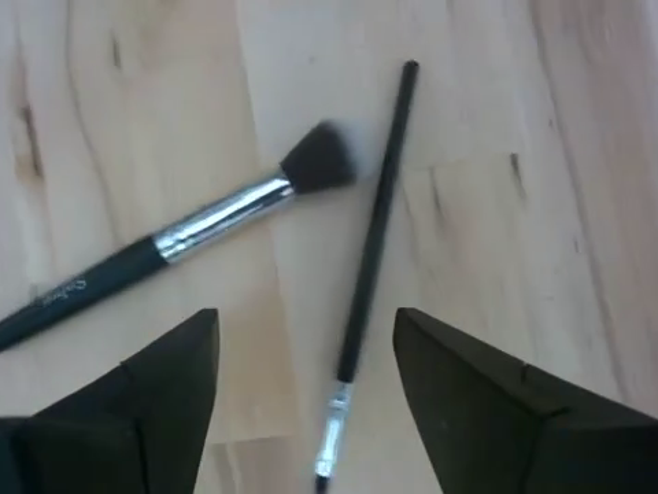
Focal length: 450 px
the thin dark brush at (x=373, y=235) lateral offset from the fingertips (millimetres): right by 21
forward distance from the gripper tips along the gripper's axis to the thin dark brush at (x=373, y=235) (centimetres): 4
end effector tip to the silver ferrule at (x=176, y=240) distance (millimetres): 59
